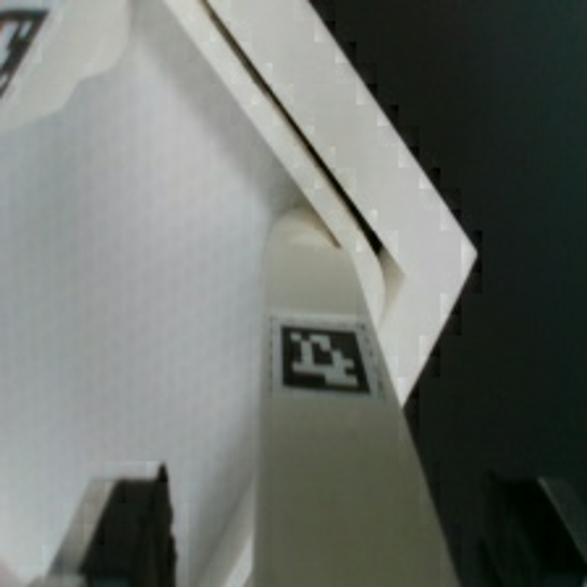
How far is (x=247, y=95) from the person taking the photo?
145mm

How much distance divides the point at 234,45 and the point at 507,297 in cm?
14.1

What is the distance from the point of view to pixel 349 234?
15.8 cm

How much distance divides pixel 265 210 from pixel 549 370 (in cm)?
14.7

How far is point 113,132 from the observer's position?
0.552 ft

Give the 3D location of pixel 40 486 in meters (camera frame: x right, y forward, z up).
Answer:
(-0.120, 0.194, -0.052)

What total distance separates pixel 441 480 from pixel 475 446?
0.020m

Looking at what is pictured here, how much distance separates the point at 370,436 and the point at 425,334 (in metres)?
0.090

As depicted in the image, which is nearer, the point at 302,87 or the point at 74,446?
the point at 302,87

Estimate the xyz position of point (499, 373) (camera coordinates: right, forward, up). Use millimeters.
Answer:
(99, 204, -23)

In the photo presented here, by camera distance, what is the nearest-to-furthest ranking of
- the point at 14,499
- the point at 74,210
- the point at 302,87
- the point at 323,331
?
the point at 323,331 < the point at 302,87 < the point at 74,210 < the point at 14,499

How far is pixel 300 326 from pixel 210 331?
0.273 feet

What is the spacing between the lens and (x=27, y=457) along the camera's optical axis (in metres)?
0.191

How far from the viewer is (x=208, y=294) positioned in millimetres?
184

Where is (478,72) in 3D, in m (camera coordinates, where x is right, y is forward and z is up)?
(0.077, 0.177, 0.052)

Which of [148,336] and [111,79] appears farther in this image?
[148,336]

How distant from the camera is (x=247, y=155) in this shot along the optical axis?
174 mm

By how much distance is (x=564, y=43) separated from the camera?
17.7 cm

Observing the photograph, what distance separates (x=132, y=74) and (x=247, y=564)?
0.126 m

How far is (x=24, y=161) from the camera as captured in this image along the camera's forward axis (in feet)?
0.550

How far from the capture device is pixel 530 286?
0.645 feet

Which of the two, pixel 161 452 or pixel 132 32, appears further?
pixel 161 452

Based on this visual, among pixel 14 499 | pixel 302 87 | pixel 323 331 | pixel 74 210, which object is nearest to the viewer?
pixel 323 331
